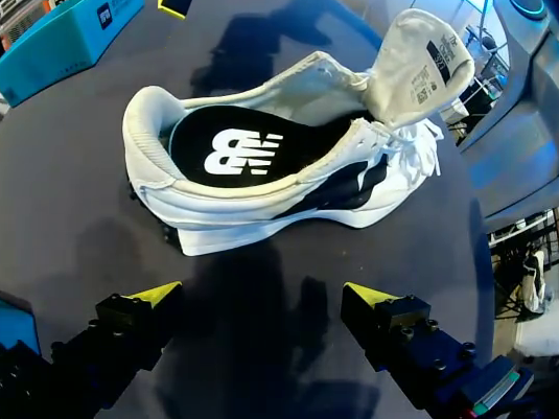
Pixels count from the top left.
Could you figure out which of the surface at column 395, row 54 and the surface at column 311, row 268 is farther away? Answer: The surface at column 311, row 268, by depth.
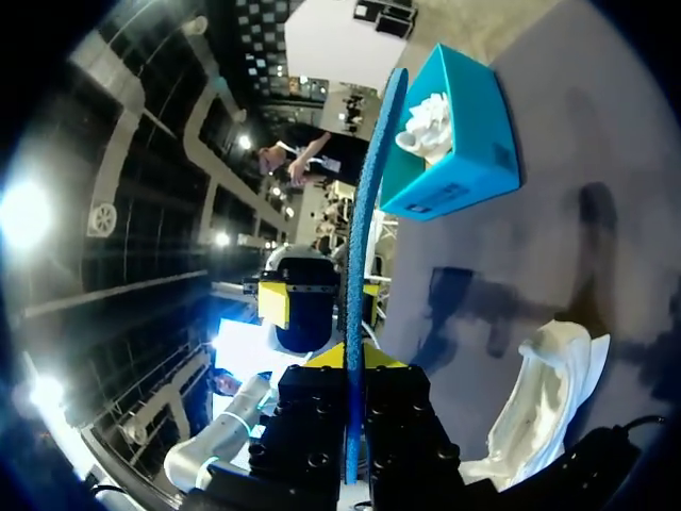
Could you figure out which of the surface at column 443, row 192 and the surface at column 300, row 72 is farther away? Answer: The surface at column 300, row 72, by depth.
